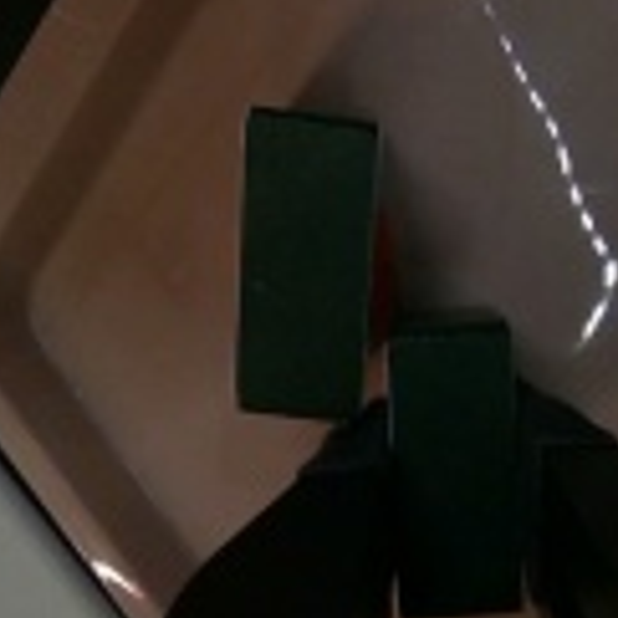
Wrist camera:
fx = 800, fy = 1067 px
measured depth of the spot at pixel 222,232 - 16.4 centimeters.
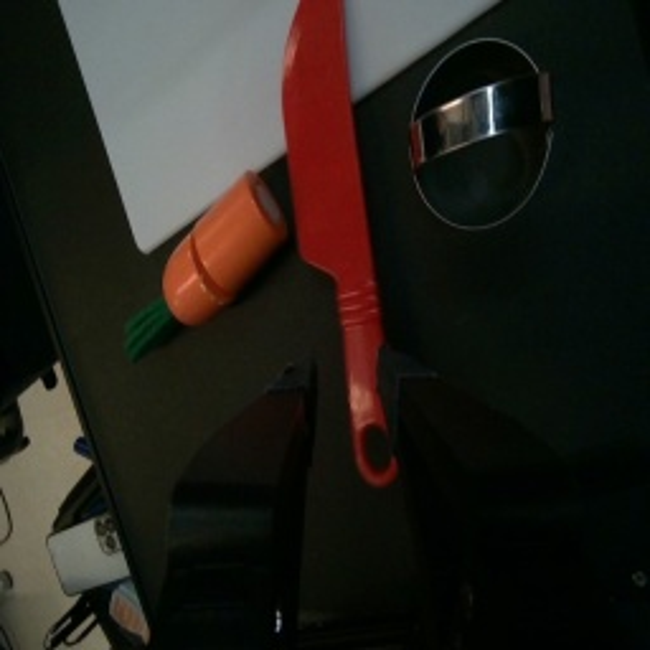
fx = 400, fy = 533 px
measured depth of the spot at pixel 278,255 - 23.5 centimeters.
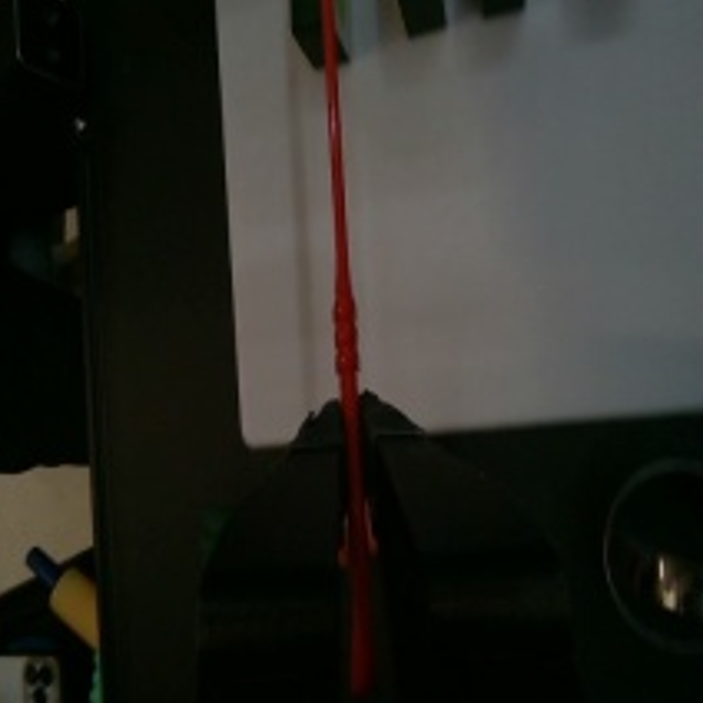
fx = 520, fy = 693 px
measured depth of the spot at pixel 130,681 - 33.7 centimeters.
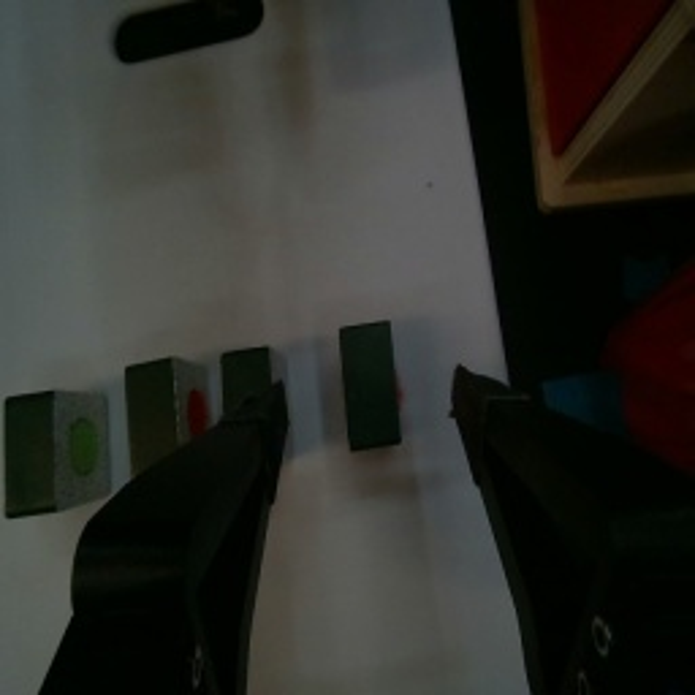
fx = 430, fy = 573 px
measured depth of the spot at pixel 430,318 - 19.9 centimeters.
